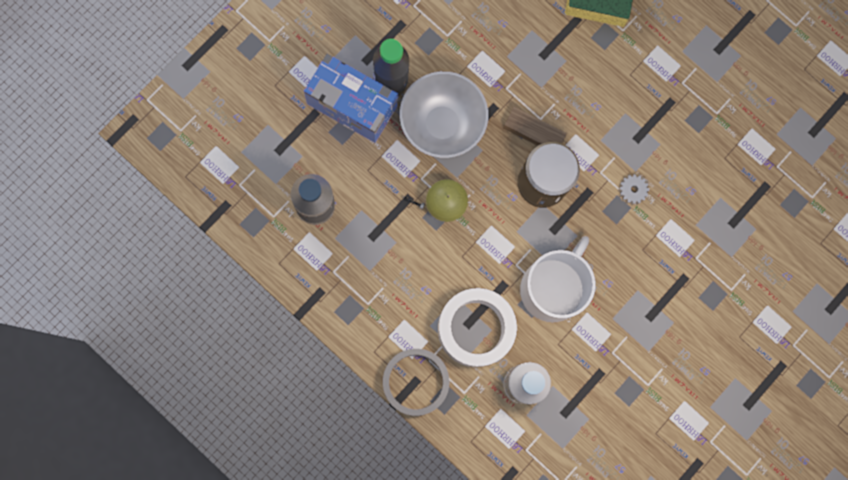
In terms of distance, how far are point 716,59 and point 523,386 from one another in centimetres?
58.8

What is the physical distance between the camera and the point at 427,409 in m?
1.551

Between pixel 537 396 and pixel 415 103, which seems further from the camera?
pixel 415 103

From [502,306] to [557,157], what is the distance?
0.720ft

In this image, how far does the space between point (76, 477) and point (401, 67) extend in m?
0.697

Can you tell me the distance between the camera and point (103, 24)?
2.568 m

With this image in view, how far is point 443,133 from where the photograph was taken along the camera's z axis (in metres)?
1.630

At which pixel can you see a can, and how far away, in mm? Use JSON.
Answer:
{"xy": [548, 174], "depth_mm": 1518}

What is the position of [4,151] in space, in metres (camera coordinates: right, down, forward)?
(-0.945, -0.199, 2.516)

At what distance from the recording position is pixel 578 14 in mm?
1654

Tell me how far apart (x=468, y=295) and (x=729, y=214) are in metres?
0.409

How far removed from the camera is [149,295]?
248.1 cm

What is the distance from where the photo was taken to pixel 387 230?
1610 mm

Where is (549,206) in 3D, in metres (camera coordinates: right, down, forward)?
(0.181, -0.048, 1.610)

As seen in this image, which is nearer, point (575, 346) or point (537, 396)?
point (537, 396)

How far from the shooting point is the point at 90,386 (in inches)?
81.53

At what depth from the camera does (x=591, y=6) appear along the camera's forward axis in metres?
1.630

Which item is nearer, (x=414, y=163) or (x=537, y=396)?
(x=537, y=396)
